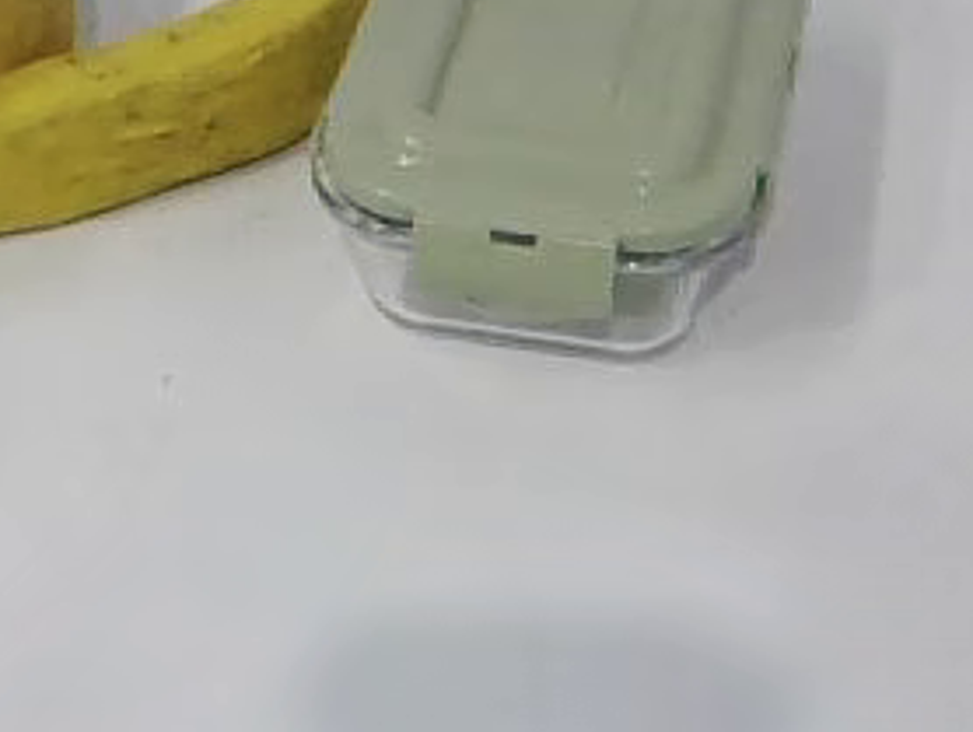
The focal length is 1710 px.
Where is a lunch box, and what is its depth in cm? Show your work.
Position in the image: (579, 85)
Endpoints: (344, 63), (782, 141)
Size in the image = sqrt((782 - 344)^2 + (141 - 63)^2) = 445 px
Actual size ≈ 10.0 cm
Distance from the camera = focal length * actual size / size in the image = 1710 * 10.0 / 445 = 38.4 cm
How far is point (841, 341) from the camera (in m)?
0.421
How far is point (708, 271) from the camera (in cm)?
38.7
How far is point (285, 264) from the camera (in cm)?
44.1
